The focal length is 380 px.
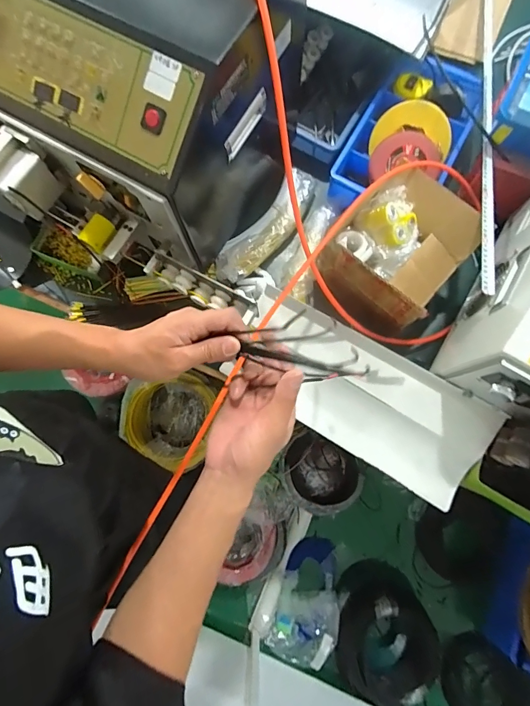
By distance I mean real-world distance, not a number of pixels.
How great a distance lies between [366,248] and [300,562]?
112.3 centimetres

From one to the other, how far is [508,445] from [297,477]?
779mm

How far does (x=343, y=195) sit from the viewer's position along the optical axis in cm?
73.3

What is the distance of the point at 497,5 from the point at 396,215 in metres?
0.81

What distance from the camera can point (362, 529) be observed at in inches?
54.23

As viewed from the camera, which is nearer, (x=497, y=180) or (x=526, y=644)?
(x=497, y=180)

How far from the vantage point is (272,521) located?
1.24 meters

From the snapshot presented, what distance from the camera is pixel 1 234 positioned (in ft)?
2.37

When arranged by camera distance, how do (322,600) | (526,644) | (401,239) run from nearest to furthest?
(401,239) < (526,644) < (322,600)

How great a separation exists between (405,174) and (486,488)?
1.768 feet

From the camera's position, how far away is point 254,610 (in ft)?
4.19

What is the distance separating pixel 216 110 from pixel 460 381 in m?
0.52

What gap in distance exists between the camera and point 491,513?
1295 mm

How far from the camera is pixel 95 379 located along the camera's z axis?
4.501 ft

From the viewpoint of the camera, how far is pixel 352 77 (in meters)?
0.84

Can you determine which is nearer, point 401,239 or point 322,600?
point 401,239

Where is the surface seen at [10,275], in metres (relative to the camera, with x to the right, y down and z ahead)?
(-0.486, -0.148, 0.722)

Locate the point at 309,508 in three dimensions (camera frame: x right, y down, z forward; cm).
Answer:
(14.3, 49.1, 122.6)

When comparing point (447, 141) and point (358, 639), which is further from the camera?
point (358, 639)

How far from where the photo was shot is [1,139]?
0.51 meters

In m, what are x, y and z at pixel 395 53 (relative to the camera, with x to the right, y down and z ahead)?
(0.284, -0.655, 0.803)

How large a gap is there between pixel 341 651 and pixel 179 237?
1.31 metres

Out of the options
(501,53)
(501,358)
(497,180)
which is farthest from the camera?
(501,53)
